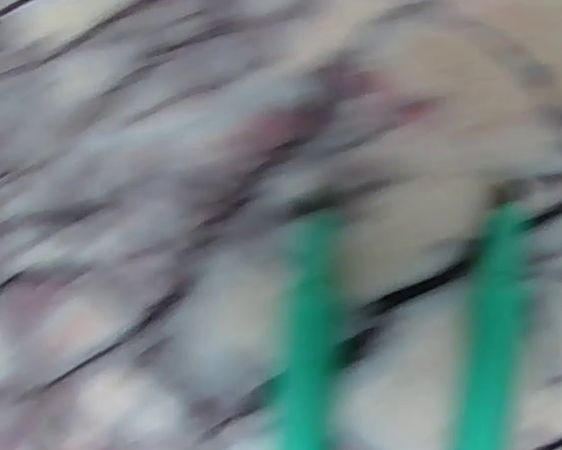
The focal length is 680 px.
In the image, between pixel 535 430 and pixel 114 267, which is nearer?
pixel 535 430

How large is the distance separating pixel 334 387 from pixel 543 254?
0.065 meters

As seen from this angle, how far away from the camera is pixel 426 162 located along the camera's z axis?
18.0 cm

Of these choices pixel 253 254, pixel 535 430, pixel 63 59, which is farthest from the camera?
pixel 63 59

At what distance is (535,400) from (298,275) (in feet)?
0.231

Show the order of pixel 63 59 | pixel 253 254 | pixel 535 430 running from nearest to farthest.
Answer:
pixel 535 430 < pixel 253 254 < pixel 63 59

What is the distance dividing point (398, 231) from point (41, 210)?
0.106m

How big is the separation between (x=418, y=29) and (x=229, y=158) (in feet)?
0.214

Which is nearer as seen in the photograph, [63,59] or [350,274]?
[350,274]

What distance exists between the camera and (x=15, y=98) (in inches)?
8.19

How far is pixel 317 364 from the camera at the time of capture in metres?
0.166

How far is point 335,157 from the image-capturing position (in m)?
0.185

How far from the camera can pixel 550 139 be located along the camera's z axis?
6.87 inches

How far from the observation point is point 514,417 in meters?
0.165

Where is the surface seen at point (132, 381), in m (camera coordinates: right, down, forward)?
(-0.042, 0.044, 0.186)

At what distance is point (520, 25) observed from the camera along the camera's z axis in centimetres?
18.1

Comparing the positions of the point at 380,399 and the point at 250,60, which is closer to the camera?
the point at 380,399

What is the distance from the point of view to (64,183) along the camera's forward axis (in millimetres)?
199

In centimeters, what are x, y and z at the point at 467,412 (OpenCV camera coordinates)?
(4.5, 4.5, 15.6)

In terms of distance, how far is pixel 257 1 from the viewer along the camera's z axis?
19.7 cm

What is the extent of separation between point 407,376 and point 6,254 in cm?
12.5

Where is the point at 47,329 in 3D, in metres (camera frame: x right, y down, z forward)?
(-0.070, 0.031, 0.193)

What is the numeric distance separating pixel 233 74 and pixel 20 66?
0.075 m
